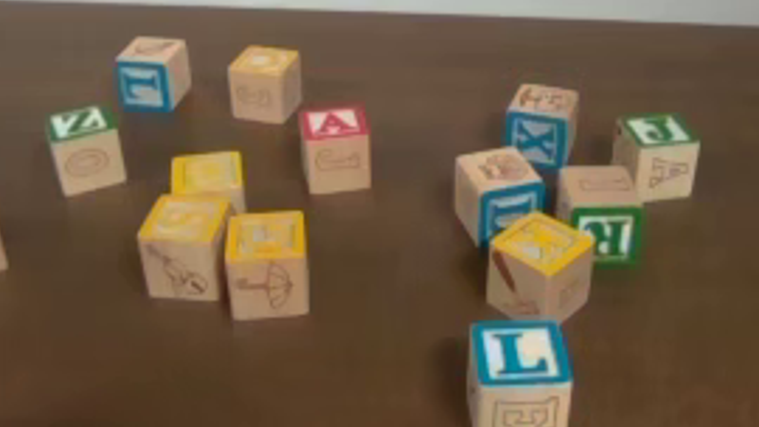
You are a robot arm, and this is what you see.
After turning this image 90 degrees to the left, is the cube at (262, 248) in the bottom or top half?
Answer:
bottom
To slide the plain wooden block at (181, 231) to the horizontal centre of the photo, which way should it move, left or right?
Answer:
right
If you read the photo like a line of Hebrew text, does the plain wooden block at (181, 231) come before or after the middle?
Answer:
after
